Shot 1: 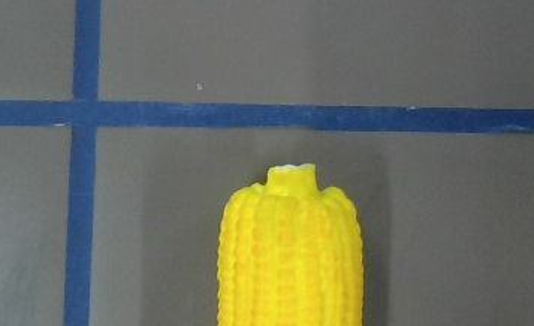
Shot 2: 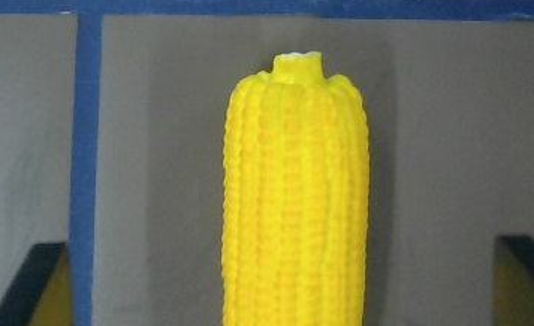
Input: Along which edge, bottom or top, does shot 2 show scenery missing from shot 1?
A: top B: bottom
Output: B
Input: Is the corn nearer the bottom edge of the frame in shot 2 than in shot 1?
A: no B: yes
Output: A
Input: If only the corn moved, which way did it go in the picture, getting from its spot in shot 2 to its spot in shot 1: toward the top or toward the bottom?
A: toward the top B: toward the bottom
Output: B
